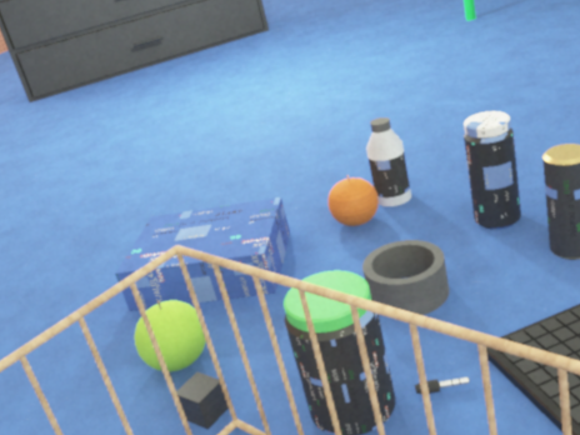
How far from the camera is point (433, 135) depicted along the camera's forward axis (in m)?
1.28

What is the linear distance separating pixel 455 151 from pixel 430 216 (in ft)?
0.75

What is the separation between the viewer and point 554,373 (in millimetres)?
657

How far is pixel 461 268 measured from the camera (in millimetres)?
876

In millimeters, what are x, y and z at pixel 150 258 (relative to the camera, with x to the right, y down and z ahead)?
(-192, 56, 955)

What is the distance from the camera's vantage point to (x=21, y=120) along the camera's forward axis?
2.12 meters

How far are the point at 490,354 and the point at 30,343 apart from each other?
441 millimetres

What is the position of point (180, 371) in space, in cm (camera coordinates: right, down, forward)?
(-12.9, 18.2, 81.9)

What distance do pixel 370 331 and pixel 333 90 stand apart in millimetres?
1127

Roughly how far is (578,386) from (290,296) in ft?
0.91

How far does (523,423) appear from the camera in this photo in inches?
24.99

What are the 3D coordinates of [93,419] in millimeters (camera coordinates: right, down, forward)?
(-220, 225, 778)

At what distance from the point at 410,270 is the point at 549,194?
0.629 ft

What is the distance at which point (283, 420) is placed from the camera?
70.8 cm

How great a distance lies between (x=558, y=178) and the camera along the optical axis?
791mm

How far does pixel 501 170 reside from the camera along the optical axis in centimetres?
89.3

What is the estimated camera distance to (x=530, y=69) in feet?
4.88
